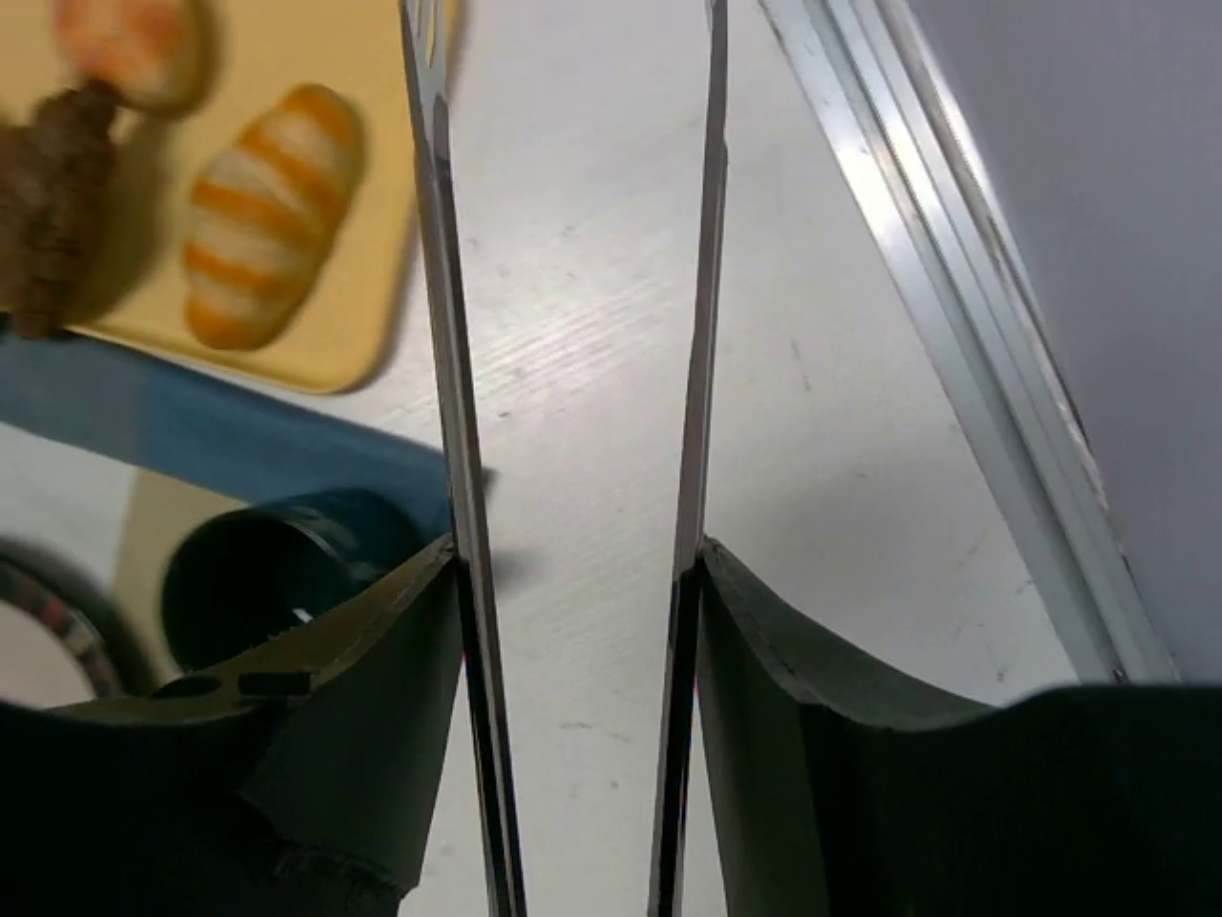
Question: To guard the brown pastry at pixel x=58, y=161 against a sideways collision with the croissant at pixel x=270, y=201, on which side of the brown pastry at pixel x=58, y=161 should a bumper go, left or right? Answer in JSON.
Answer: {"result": "right"}

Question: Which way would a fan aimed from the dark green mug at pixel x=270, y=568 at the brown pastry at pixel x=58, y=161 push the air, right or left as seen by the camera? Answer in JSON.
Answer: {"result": "left"}

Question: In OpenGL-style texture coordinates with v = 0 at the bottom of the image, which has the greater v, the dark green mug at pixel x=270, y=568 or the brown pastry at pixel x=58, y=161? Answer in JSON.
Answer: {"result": "the brown pastry"}

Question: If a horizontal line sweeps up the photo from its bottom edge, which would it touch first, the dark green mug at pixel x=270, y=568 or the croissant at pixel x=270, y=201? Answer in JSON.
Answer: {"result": "the dark green mug"}

